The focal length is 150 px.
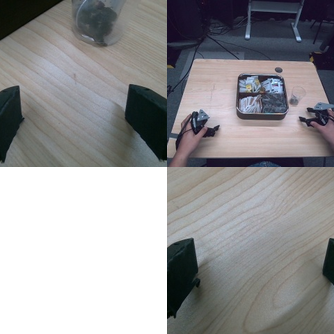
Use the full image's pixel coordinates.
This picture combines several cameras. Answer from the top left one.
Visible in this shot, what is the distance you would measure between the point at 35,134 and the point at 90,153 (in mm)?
37

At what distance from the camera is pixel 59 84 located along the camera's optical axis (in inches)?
4.50

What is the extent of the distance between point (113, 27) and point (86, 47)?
1.08 inches

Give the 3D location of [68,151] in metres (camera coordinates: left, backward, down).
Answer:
(0.009, -0.092, 0.042)

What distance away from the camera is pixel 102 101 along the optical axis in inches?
4.42

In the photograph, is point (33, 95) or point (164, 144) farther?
point (33, 95)

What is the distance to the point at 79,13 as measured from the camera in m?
0.121

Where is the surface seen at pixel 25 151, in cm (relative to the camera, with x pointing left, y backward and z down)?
(3.6, -8.8, 4.2)

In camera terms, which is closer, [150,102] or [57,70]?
[150,102]

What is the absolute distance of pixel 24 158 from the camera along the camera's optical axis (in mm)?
86

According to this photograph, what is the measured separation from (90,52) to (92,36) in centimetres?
1.4

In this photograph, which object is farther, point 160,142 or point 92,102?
point 92,102

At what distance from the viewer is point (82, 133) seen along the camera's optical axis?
0.099m

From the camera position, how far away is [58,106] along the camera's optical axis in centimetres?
10.6

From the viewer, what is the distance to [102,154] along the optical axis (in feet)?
0.309

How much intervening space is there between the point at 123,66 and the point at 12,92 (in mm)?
92

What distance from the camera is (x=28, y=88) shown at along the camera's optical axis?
0.358ft

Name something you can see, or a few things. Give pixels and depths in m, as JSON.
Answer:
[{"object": "cup", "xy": [97, 21], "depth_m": 0.120}]
